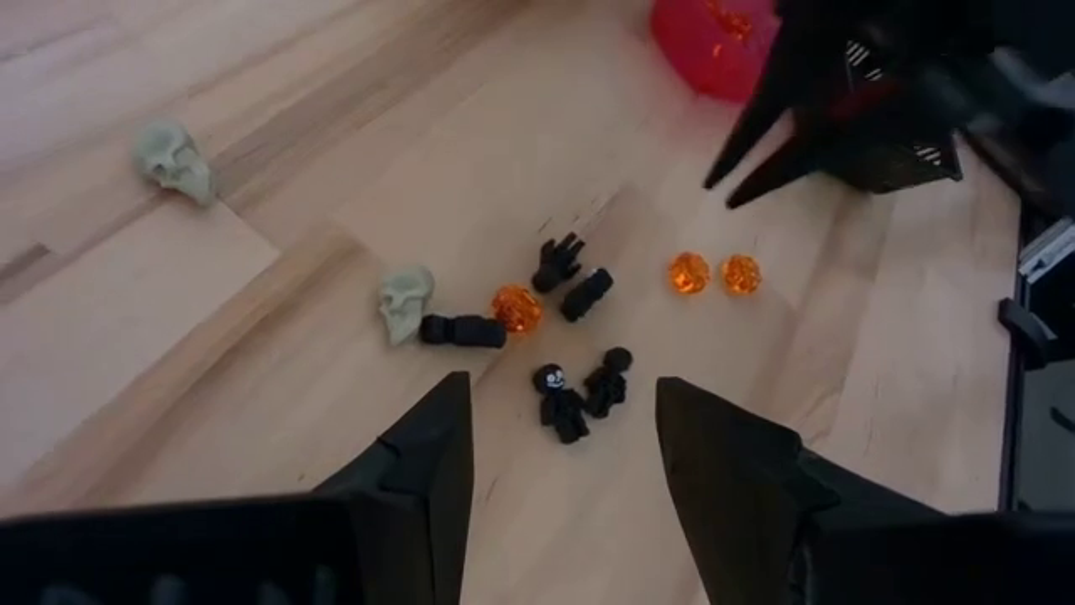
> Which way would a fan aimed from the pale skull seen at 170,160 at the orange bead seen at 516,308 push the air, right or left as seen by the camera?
right
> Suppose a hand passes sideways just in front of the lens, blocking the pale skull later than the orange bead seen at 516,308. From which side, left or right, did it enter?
right
